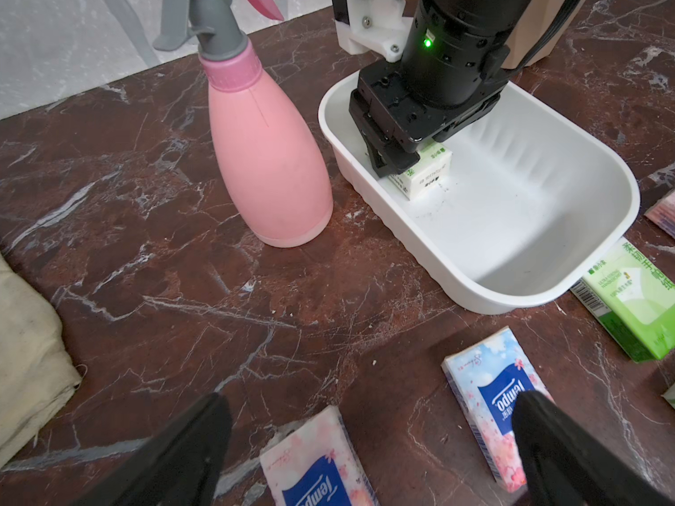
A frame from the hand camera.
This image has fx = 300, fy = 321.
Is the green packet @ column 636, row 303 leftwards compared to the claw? No.
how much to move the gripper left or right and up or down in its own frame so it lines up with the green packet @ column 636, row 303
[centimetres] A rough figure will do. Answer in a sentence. In the gripper frame, pointing the fingers straight at the green packet @ column 636, row 303 calls for a shift of 19 centimetres right and 5 centimetres down.
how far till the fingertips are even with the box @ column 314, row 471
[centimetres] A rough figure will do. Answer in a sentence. The forward offset of the box @ column 314, row 471 from the gripper's fingertips along the gripper's axis is 4 centimetres.
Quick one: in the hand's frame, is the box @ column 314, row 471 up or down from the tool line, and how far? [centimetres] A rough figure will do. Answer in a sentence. The gripper's vertical error to the box @ column 314, row 471, expressed in its own frame, is 11 centimetres down.
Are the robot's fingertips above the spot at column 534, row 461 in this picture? Yes.
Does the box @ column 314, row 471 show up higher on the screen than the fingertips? No.
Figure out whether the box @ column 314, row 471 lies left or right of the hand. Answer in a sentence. With respect to the fingers, the box @ column 314, row 471 is located on the left.
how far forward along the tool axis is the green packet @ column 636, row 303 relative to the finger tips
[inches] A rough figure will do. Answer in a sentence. The remaining forward travel before the fingers are even with the green packet @ column 636, row 303 is 4 inches.
